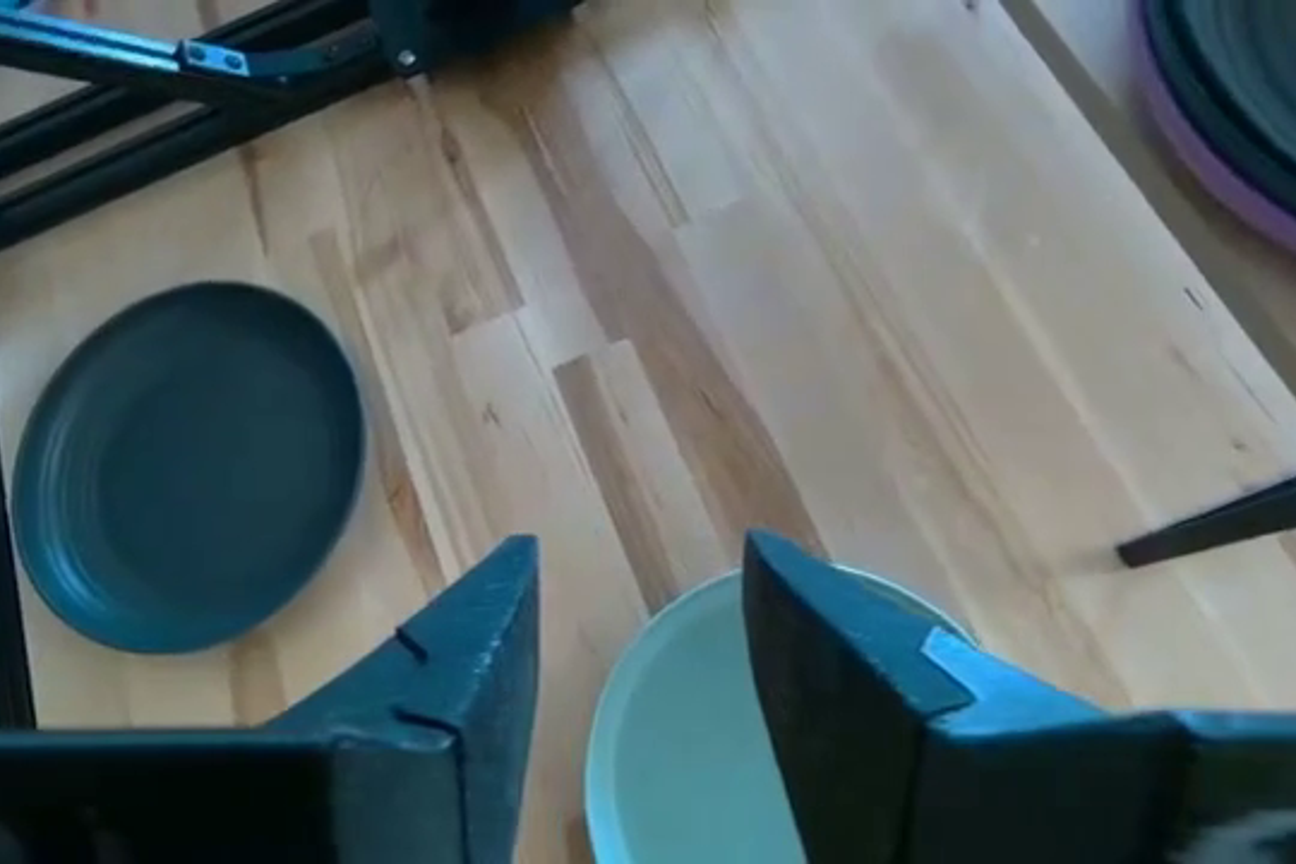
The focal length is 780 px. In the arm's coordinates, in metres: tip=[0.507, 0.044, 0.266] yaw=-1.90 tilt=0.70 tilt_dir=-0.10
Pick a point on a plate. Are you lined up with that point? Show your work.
Plate: at (735, 718)
Going straight down, the gripper lands at: (705, 655)
Gap right in the picture ≈ 0.013 m
Gap up in the picture ≈ -0.027 m
Picture right, in the arm's axes = (cos(yaw), sin(yaw)) = (cos(-1.90), sin(-1.90)) = (-0.323, -0.946)
Picture up, in the arm's axes = (-sin(yaw), cos(yaw)) = (0.946, -0.323)
Move = gap right · picture right + gap up · picture up = 0.013 · (-0.323, -0.946) + (-0.027) · (0.946, -0.323) = (-0.030, -0.004) m
Target = tip + move = (0.507, 0.044) + (-0.030, -0.004) = (0.477, 0.040) m
Length of the move = √((-0.030)² + (-0.004)²) = 0.030 m
Lined up (within 0.02 m)? 0.030 ≥ 0.02, so no
